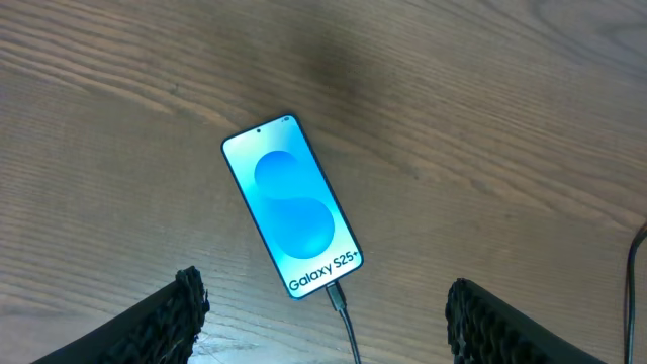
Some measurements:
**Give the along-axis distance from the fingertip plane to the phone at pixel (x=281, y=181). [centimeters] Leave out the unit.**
20.0

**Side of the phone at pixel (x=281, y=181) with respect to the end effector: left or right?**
left

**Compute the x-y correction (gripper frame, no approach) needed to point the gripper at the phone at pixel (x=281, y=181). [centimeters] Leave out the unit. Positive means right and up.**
(-4.1, -6.0)

